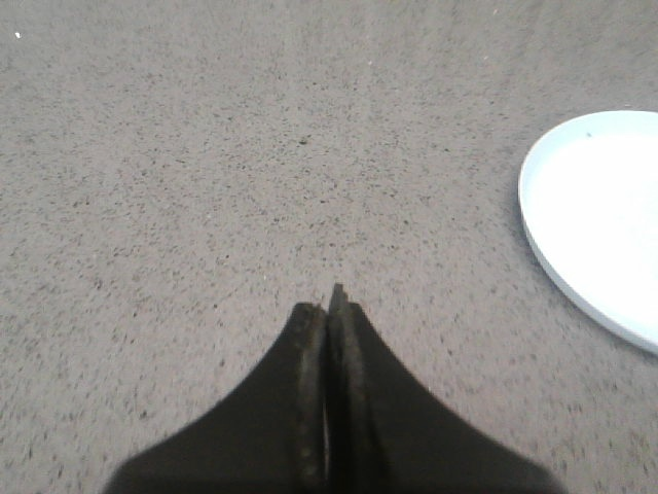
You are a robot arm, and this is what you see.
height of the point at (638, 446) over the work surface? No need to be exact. 0 cm
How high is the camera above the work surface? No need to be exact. 24 cm
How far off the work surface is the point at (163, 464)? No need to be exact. 17 cm
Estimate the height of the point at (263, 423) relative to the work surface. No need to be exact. 17 cm
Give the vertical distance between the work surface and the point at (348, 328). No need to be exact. 14 cm
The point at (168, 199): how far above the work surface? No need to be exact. 0 cm
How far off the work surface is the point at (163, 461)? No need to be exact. 17 cm
